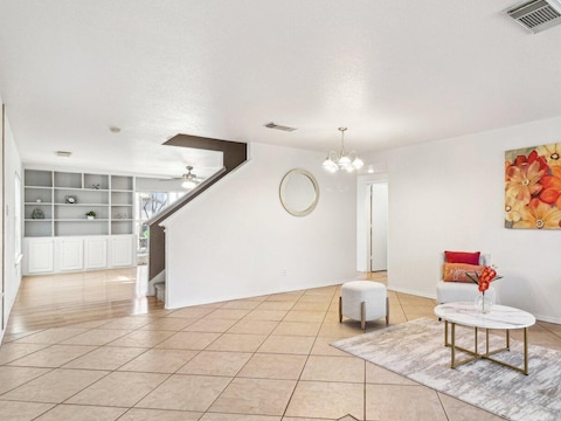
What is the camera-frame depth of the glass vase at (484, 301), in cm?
320.5
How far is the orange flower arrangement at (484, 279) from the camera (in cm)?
317.2
